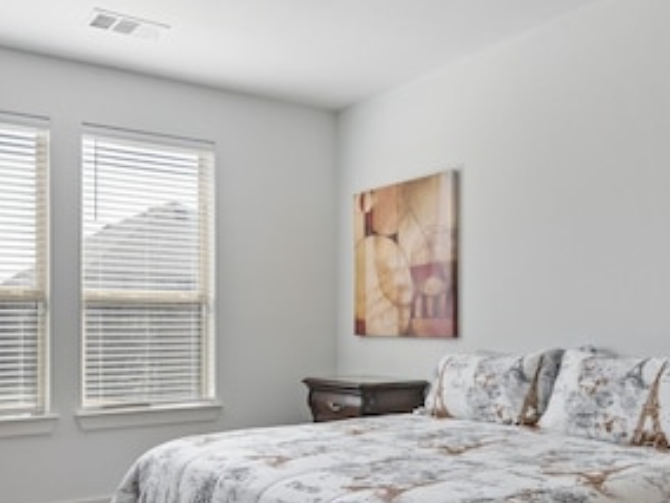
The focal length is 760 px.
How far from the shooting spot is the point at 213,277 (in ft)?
16.0

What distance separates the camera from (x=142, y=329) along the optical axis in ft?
15.1

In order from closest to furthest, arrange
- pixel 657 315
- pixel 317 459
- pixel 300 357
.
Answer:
pixel 317 459, pixel 657 315, pixel 300 357

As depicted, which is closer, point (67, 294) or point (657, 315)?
point (657, 315)

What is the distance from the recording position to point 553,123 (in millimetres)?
3915

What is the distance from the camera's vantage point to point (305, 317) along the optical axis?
5227 mm

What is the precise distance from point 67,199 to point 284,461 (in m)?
2.52

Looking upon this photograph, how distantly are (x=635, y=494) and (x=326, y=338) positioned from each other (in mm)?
3348

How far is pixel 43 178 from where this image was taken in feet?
14.2

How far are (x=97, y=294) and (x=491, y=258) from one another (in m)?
2.27

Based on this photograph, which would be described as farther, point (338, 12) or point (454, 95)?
point (454, 95)

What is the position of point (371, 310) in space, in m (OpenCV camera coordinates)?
(0.24, 0.40, 4.99)

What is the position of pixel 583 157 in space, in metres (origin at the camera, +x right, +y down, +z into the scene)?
(1.20, -0.44, 3.75)

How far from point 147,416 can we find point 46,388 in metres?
0.62

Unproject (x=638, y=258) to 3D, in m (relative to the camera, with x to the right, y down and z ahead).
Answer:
(1.37, 0.04, 3.45)

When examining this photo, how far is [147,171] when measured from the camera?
4.71m

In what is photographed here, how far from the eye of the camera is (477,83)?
4378mm

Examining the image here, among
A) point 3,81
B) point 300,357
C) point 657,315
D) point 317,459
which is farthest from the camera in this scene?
point 300,357

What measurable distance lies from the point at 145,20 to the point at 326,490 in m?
2.71

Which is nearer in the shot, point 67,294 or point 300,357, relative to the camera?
point 67,294

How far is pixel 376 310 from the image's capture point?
4.95 metres

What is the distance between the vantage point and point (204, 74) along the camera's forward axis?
4.72m

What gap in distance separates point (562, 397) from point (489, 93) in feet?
6.06
